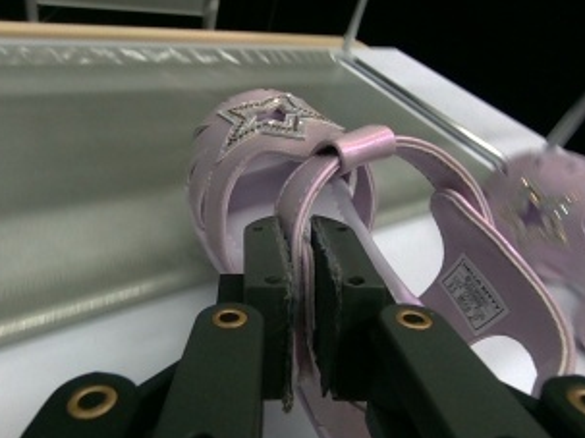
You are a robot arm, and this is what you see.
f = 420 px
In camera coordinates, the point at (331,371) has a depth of 3 inches.
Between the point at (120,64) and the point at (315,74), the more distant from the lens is the point at (315,74).
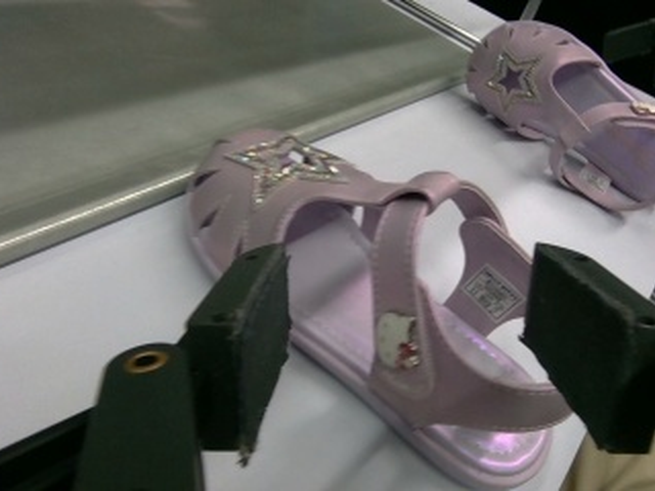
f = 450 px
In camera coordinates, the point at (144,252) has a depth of 7 inches.
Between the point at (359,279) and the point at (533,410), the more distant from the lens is the point at (359,279).
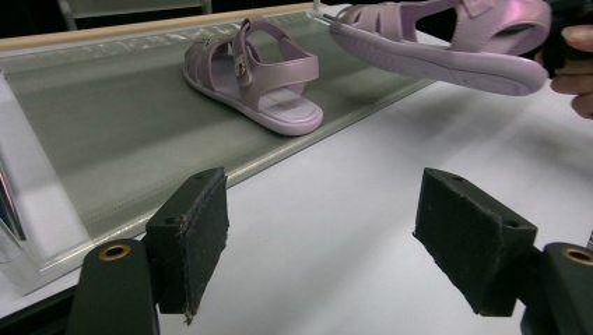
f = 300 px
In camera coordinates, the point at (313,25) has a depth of 19 inches.
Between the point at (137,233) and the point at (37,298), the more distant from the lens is the point at (137,233).
